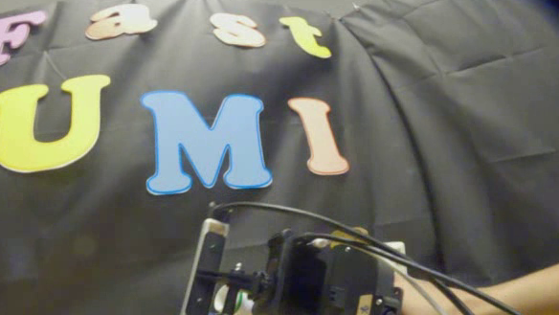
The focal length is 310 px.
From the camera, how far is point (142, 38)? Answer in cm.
around 89.6 centimeters
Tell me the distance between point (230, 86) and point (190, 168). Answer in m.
around 0.341 meters
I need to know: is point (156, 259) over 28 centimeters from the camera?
yes
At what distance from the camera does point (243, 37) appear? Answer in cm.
around 107.8 centimeters
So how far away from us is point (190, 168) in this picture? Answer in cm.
around 79.5 centimeters
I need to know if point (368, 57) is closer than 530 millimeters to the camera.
no
